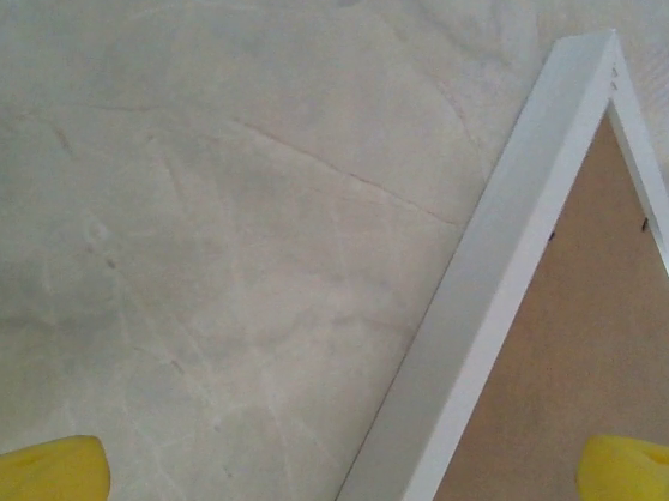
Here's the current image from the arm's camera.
**Question:** Tell me how much farther the gripper must advance to line up with the brown backing board at pixel (597, 356). I need it in centimeters. Answer in a sentence.
**Answer:** The forward distance from the fingertips along the gripper's axis to the brown backing board at pixel (597, 356) is 14.7 centimeters.

**Question:** Is the brown backing board at pixel (597, 356) left or right of the gripper, and by how much? I need it in centimeters. Answer in a sentence.
**Answer:** In the left-right direction, the brown backing board at pixel (597, 356) is displaced from the claw by 14.4 centimeters to the right.

